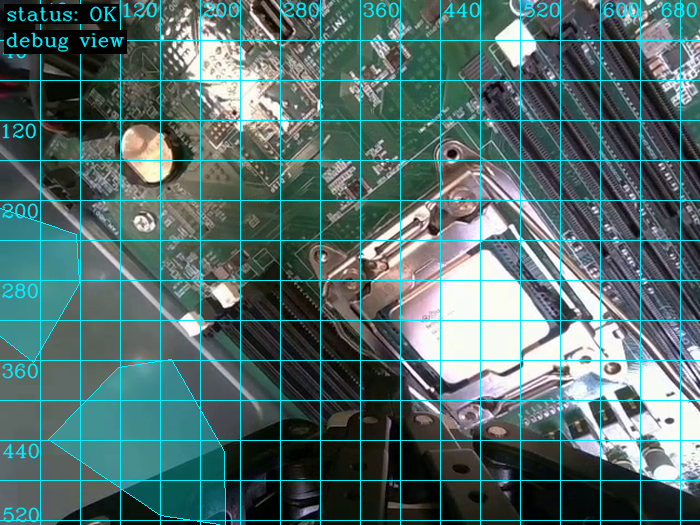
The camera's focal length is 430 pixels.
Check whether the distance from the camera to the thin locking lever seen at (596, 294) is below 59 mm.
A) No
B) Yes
A)

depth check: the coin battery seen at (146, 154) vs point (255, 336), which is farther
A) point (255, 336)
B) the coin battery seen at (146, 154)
A)

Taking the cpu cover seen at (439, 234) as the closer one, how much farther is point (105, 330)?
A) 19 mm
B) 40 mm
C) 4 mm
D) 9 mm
B)

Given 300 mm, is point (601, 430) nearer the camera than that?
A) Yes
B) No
A)

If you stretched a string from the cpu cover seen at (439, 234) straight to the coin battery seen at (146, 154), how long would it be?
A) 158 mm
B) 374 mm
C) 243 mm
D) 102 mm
D)

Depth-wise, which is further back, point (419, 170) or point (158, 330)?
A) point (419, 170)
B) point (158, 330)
B)

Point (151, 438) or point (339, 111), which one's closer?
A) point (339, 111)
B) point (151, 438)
A)

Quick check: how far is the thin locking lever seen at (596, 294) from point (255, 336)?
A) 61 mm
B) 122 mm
B)

